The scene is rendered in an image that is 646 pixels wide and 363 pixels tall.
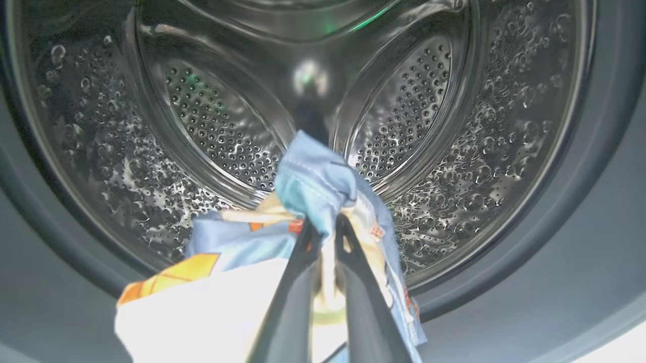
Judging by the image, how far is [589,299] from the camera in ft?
0.395

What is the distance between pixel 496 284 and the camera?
174 millimetres

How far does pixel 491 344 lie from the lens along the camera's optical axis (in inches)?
6.02

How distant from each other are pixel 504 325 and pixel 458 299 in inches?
1.50

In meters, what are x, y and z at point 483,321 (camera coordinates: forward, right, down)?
(0.166, 0.111, 0.100)

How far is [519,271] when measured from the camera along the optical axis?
16.3 cm

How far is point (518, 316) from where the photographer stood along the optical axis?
0.495 ft

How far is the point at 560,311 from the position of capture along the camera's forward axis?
13.1cm

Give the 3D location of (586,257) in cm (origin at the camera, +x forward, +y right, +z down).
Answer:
(12.6, 14.3, 4.4)

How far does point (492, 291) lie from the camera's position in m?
0.173

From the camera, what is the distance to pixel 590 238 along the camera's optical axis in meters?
0.126

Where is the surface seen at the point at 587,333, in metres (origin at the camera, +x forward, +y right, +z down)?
(0.117, 0.137, 0.081)

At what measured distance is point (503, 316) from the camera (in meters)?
0.157
